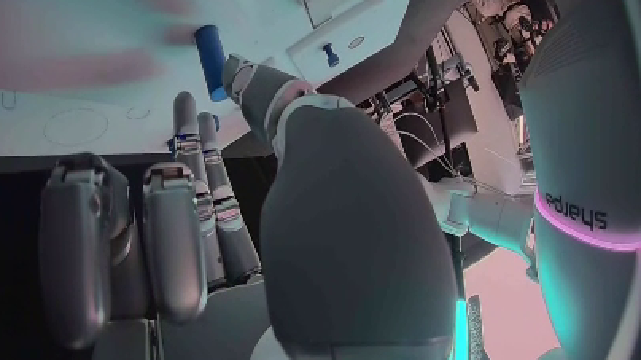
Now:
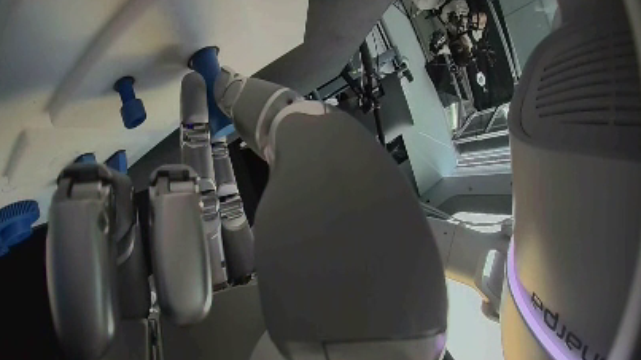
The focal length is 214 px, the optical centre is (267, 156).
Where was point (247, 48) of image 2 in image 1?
[369, 42]
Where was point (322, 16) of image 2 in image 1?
[405, 26]
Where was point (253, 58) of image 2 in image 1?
[369, 48]
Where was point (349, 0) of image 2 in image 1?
[421, 16]
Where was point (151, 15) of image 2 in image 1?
[353, 18]
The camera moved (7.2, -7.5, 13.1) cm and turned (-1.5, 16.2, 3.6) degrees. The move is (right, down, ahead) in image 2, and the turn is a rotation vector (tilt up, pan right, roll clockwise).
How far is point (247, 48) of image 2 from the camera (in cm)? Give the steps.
Same point in image 1: (369, 42)
Lens distortion: too large to triangulate
Depth by eye ~ 16.2 cm
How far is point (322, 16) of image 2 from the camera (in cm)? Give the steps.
Same point in image 1: (405, 26)
Lens distortion: too large to triangulate
Depth by eye ~ 20.2 cm
